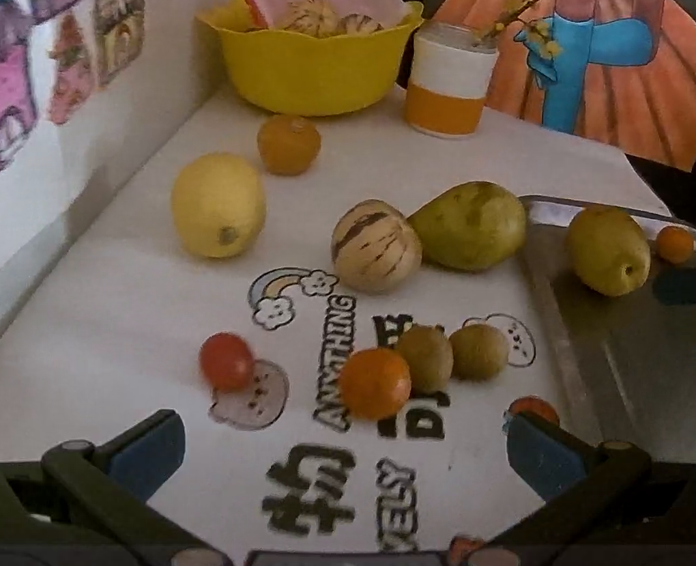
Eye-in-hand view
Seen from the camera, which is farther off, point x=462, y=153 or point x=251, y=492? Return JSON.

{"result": "point x=462, y=153"}

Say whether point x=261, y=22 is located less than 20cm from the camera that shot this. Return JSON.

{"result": false}

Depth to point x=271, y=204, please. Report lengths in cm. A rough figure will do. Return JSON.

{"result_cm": 33}

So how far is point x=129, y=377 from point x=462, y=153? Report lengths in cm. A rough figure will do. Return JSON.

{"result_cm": 35}

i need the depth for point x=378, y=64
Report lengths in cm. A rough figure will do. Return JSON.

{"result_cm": 42}

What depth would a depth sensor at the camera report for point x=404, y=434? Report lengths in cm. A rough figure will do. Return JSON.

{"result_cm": 20}

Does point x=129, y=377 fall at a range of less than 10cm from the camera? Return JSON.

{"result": false}

